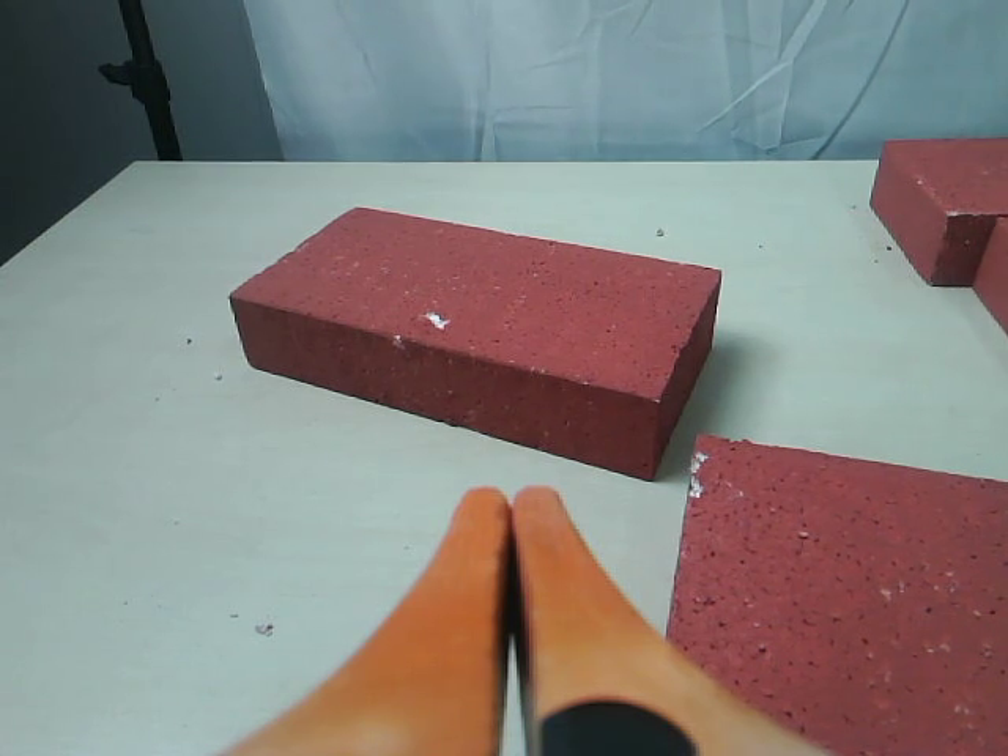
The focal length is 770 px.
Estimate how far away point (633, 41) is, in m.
0.647
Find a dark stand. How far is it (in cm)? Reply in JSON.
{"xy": [142, 74], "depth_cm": 70.8}
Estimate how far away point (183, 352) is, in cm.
46.1
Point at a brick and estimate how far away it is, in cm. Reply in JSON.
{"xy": [564, 350], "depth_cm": 36.2}
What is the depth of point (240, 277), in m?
0.532
